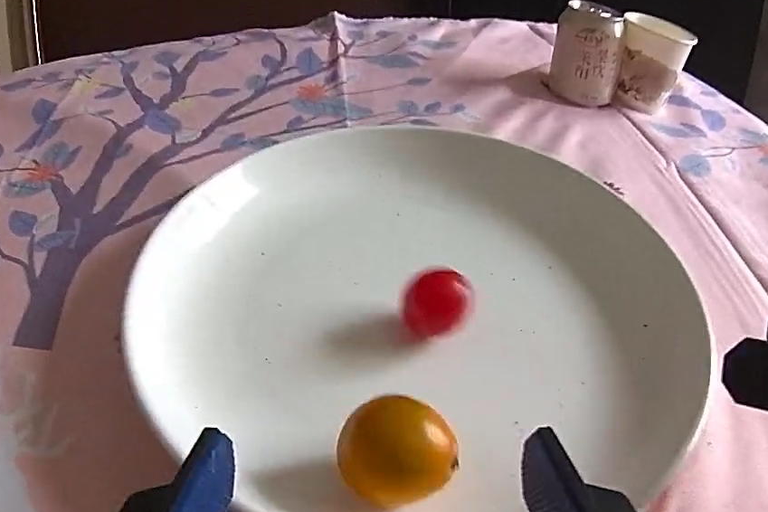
Suppose two copies of the paper cup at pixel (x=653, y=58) slid sideways at the same speed in opposite directions. Which way, left or right, is the one that exits the photo last going? left
If I put my fingers on the right side of the orange at pixel (x=396, y=450), from the camera's view, are they between the orange at pixel (x=396, y=450) and the paper cup? yes
Sweeping a ruler's edge top-to-bottom across the picture, which object does it meet first, the orange at pixel (x=396, y=450) or the paper cup? the paper cup
To drag the white plate at pixel (x=260, y=311) toward the middle of the image, which side of it do you hold, left or right? right
